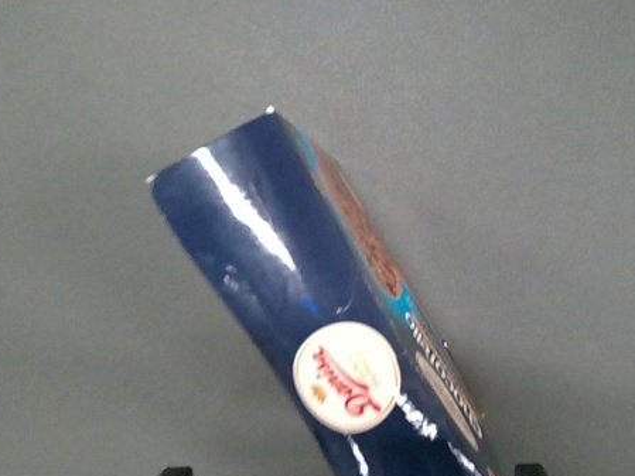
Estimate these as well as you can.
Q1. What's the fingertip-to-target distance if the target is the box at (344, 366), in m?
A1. 0.030

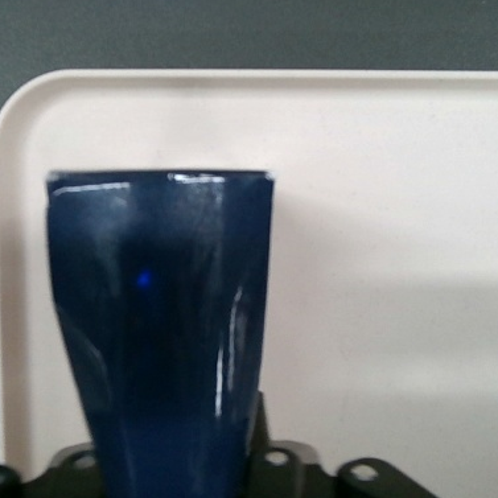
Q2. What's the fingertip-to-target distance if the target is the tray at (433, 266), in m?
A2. 0.121

